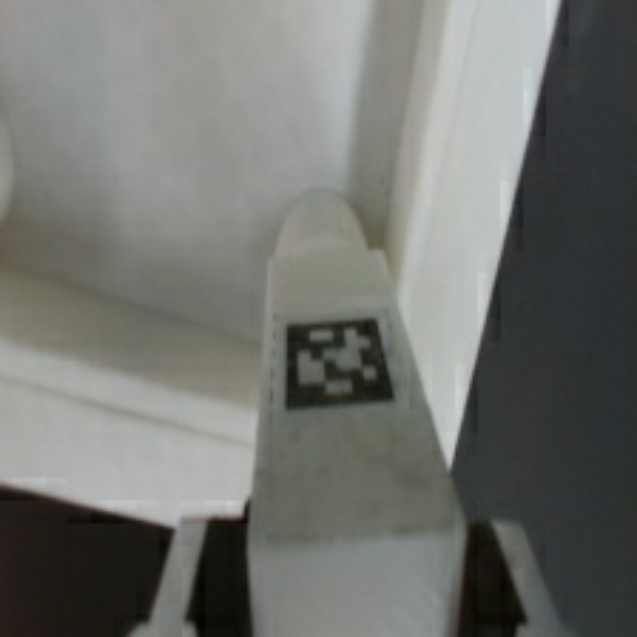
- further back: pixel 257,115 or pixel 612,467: pixel 612,467
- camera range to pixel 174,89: 13.9 cm
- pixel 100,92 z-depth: 13.8 cm
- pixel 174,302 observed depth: 15.5 cm
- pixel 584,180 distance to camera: 15.5 cm
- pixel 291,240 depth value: 13.6 cm
